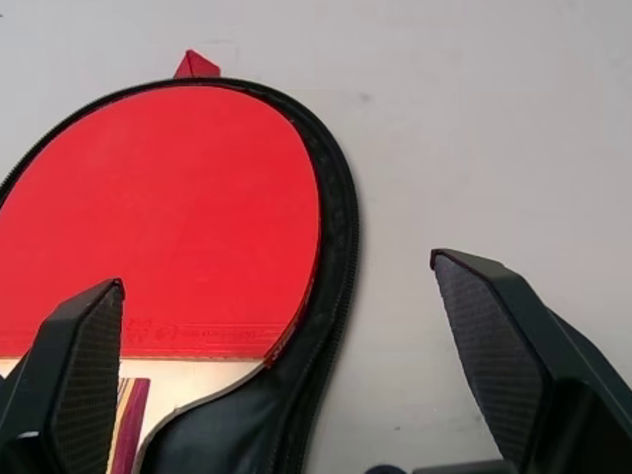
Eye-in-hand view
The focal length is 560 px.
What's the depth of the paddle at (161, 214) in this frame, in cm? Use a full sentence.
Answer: The estimated depth of the paddle at (161, 214) from the camera is 22.7 centimetres.
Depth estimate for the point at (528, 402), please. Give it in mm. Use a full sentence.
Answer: Looking through the camera, the point at (528, 402) is about 90 millimetres away.
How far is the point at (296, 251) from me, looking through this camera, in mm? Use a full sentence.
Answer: The estimated depth of the point at (296, 251) from the camera is 216 millimetres.
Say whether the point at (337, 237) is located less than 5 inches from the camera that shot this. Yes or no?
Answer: No
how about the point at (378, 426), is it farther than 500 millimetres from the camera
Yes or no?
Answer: No
